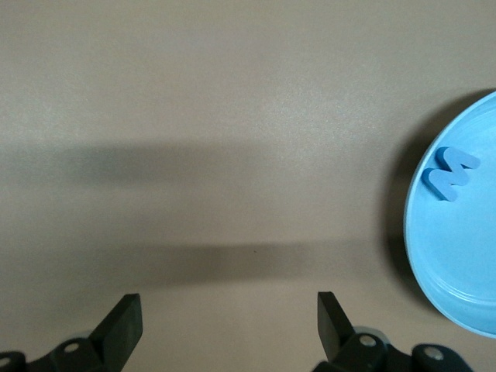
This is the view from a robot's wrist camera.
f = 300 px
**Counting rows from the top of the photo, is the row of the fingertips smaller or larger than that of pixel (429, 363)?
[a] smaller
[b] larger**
[a] smaller

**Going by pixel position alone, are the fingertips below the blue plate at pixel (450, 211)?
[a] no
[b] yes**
[b] yes

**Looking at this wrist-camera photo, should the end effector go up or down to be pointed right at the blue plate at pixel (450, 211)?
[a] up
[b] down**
[a] up

